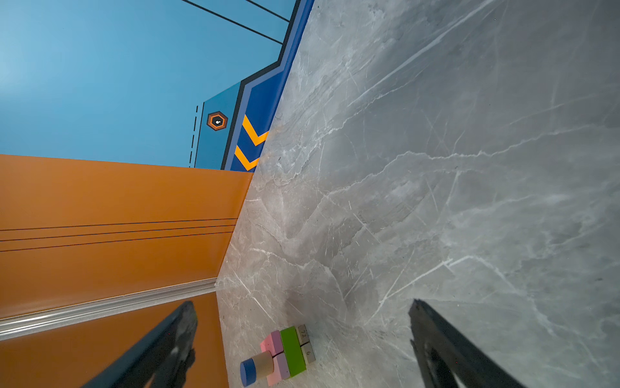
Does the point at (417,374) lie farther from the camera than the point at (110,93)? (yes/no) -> No
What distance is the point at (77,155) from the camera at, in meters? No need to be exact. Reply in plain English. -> Seen from the camera, the point at (77,155) lies at a depth of 0.43 m.
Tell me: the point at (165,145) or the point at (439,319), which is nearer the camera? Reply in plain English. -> Between the point at (165,145) and the point at (439,319), the one more in the foreground is the point at (439,319).
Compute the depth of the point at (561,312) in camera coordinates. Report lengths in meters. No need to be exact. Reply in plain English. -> The point at (561,312) sits 0.14 m from the camera.
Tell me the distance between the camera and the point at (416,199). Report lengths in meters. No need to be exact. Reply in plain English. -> The camera depth at the point at (416,199) is 0.22 m.
